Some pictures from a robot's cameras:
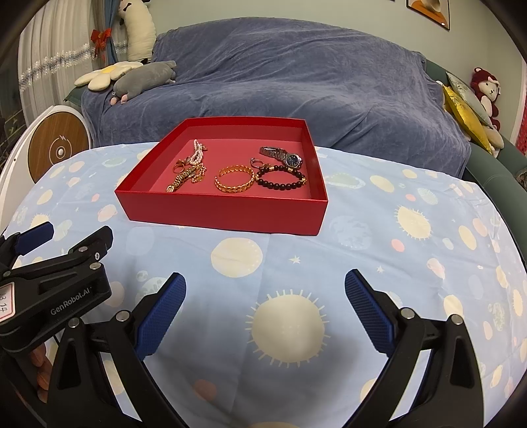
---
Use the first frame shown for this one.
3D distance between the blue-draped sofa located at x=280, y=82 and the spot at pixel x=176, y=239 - 38.9 inches
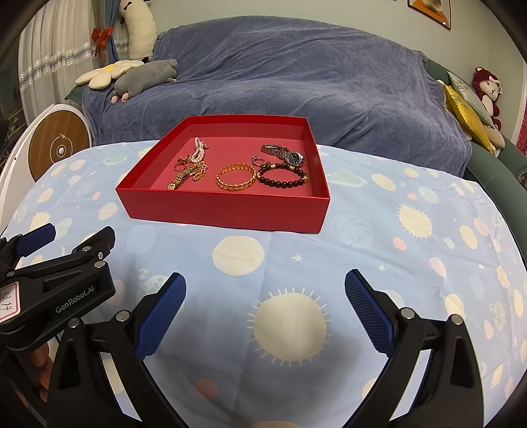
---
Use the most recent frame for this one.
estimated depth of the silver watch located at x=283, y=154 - 12.6 inches
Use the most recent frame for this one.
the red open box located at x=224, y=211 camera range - 7.9 inches
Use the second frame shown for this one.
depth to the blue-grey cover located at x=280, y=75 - 36.1 inches
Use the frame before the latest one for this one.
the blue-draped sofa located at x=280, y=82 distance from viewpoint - 34.6 inches
